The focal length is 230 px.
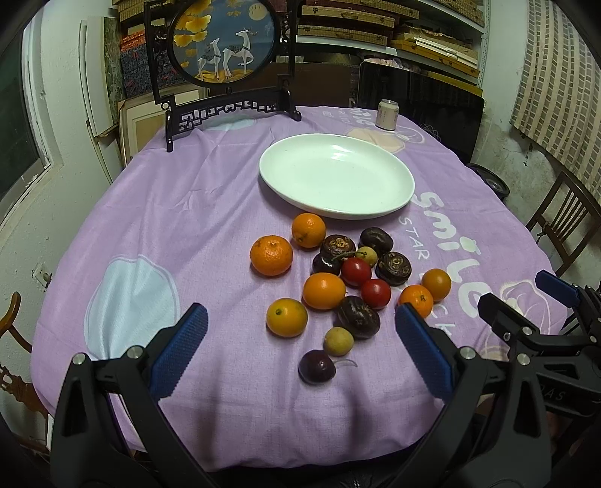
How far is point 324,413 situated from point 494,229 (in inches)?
16.07

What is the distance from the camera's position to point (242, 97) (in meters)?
0.553

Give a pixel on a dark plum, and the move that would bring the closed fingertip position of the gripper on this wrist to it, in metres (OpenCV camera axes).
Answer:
[316,367], offset (0.012, 0.063, 0.024)

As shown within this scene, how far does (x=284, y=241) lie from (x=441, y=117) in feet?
4.991

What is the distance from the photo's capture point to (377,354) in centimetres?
18.4

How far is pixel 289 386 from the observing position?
6.35 inches

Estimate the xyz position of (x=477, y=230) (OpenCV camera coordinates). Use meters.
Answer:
(0.302, -0.014, 0.310)

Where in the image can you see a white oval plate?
[390,203]

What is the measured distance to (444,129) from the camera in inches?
47.07

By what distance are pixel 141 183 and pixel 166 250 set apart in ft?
0.739

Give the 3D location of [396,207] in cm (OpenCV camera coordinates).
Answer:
(12.7, -4.2, 28.6)

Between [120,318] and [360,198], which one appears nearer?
[120,318]

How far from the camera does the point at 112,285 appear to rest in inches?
7.98

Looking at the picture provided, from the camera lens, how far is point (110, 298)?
191mm

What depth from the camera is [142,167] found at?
1.371 feet

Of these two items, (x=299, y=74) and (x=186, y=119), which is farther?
(x=299, y=74)

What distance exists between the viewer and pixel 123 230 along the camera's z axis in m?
0.276

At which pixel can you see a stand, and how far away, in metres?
(225, 56), 0.437 metres

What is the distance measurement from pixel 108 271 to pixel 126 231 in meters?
0.081

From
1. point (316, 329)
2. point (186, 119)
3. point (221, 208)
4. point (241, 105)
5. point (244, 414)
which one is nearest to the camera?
point (244, 414)
